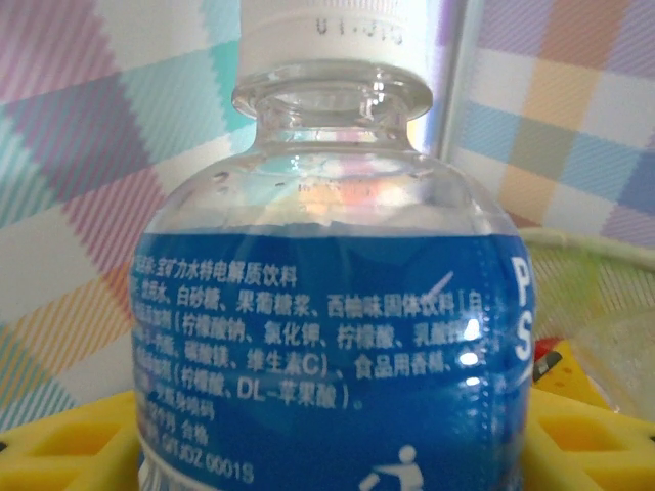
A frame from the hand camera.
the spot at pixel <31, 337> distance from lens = 379 millimetres.
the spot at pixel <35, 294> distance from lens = 364 millimetres.
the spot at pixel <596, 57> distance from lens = 533 millimetres.
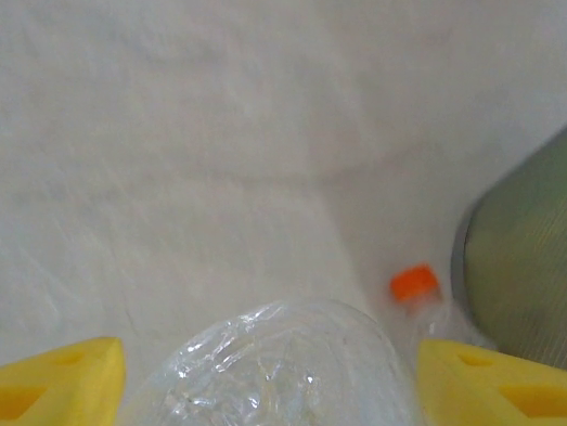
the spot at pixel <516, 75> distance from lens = 425 millimetres.
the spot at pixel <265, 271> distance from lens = 298 millimetres.
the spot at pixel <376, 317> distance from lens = 301 millimetres.
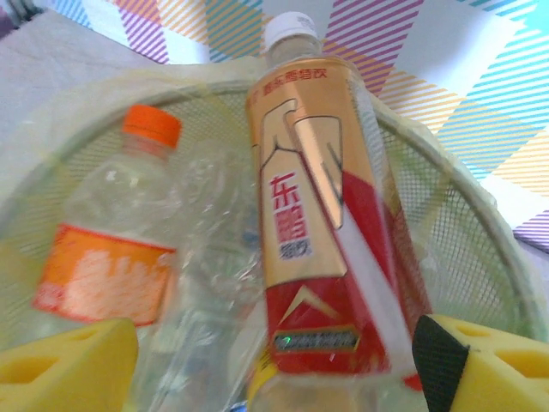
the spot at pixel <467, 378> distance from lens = 70 millimetres.
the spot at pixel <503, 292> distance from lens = 177 millimetres.
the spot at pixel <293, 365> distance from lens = 132 millimetres.
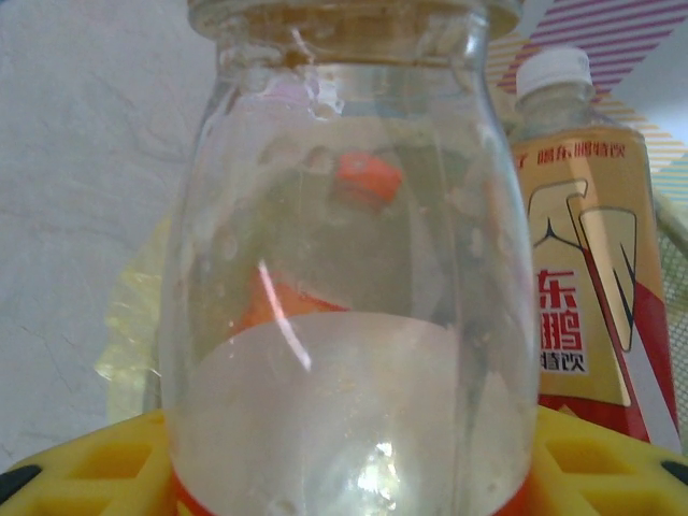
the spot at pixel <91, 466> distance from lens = 63 millimetres.
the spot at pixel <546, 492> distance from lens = 56 millimetres.
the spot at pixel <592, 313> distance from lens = 146 millimetres.
